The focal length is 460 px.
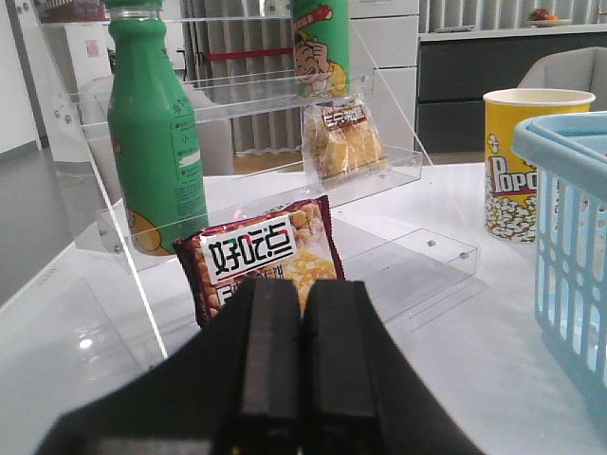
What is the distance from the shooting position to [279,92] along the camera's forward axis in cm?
49.3

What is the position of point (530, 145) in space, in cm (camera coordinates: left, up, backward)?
(-16.3, 4.4, -33.8)

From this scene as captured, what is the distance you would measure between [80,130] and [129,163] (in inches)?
2.58

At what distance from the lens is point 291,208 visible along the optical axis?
1.308 feet

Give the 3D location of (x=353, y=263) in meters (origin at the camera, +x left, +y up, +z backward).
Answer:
(-0.060, -0.070, -0.571)

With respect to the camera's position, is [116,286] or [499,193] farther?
[499,193]

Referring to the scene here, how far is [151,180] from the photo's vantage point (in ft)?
1.18

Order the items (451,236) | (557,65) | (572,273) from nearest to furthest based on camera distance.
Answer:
(572,273), (451,236), (557,65)

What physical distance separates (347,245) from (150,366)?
0.975 feet

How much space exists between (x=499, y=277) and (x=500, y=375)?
166mm

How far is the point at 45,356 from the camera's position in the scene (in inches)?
16.99

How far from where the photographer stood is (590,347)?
33.3 cm

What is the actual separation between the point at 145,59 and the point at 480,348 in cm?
36.1

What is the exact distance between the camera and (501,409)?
0.34 meters

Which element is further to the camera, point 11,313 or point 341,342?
point 11,313

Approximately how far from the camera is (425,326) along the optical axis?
1.449 ft

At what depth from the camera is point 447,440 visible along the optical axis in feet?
0.22
